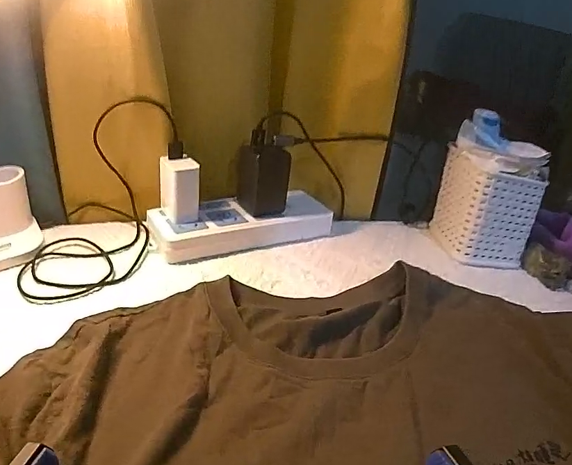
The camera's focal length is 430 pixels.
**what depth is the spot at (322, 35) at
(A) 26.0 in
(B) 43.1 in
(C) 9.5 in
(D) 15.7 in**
D

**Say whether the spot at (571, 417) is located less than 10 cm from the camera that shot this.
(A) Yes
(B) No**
B

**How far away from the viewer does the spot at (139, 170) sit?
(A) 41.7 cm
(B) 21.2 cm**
A

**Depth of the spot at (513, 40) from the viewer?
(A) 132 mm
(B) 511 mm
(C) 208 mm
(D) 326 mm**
B

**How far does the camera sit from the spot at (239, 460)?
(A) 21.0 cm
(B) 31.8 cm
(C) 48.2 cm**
A

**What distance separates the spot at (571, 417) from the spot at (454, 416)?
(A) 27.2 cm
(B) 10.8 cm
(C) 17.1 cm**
B

